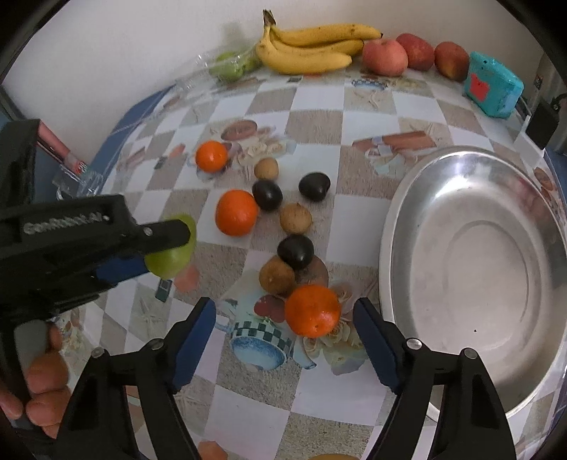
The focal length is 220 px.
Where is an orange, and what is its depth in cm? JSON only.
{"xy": [312, 307], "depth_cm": 12.6}
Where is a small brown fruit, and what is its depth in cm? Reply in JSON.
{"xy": [296, 219], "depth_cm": 16.2}
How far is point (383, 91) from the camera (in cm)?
21.7
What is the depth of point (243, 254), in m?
0.187
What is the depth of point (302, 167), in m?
0.204
